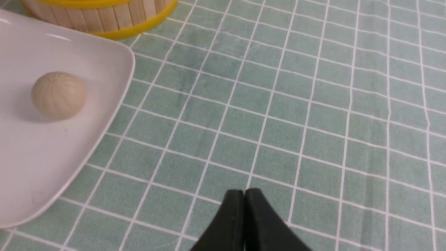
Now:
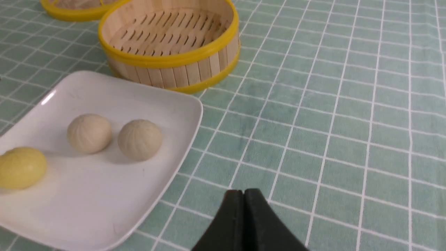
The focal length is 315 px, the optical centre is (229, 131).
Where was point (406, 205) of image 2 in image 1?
[340, 164]
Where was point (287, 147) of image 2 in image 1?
[229, 104]
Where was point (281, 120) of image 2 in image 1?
[224, 75]
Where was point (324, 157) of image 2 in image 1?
[266, 116]
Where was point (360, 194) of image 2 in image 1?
[298, 153]
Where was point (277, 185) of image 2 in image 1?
[217, 146]
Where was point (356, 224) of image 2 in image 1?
[292, 183]
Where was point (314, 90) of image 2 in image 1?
[260, 42]
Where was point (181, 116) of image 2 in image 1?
[110, 67]
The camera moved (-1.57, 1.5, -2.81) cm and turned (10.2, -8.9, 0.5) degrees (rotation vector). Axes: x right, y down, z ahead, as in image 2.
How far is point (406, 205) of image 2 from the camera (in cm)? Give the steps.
In image 1: (340, 164)
Lens distortion: small
Without the rotation = (340, 164) rotated by (-10.2, 8.9, -0.5) degrees = (405, 226)
Shift in y = 226 - 205 = 21 px
Pixels from centre = 226 - 131 = 95 px
Depth = (focal length × move down - pixels from centre × move ahead) / shift = (315 × 1.5 - 95 × (-2.81)) / 21 = (472.5 - (-266.95)) / 21 = 739.45 / 21 = 35.2 cm
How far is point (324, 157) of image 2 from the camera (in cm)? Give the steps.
In image 1: (266, 116)
Lens distortion: small
Without the rotation = (266, 116) rotated by (-10.2, 8.9, -0.5) degrees = (318, 172)
Shift in y = 172 - 157 = 15 px
Pixels from centre = 172 - 131 = 41 px
Depth = (focal length × move down - pixels from centre × move ahead) / shift = (315 × 1.5 - 41 × (-2.81)) / 15 = (472.5 - (-115.21)) / 15 = 587.71 / 15 = 39.2 cm
